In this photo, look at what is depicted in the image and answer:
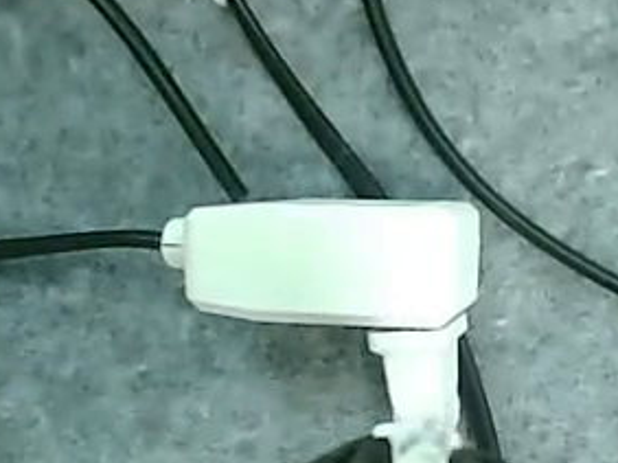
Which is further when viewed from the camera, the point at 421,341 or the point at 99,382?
the point at 99,382

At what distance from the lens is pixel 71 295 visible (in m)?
0.211

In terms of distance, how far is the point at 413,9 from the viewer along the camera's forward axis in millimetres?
195

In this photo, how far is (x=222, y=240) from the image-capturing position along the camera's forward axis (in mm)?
176

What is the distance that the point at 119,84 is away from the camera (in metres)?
0.209

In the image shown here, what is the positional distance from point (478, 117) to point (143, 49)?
0.066m

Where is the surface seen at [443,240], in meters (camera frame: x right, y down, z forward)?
(0.022, 0.001, 0.163)

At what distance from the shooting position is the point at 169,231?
0.620 ft

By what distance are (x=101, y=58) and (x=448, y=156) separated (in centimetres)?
7.2

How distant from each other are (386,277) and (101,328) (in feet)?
0.231

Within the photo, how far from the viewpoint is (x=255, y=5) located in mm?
203

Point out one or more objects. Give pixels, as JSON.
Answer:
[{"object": "black cords", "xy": [419, 113]}]

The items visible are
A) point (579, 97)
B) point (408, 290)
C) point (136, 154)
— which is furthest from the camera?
point (136, 154)

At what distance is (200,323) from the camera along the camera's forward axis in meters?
0.205

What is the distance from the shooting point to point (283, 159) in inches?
7.91

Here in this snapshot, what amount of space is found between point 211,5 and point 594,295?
0.095m

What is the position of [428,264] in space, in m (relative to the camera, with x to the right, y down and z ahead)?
(0.020, 0.005, 0.164)

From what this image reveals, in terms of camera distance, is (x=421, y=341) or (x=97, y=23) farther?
(x=97, y=23)
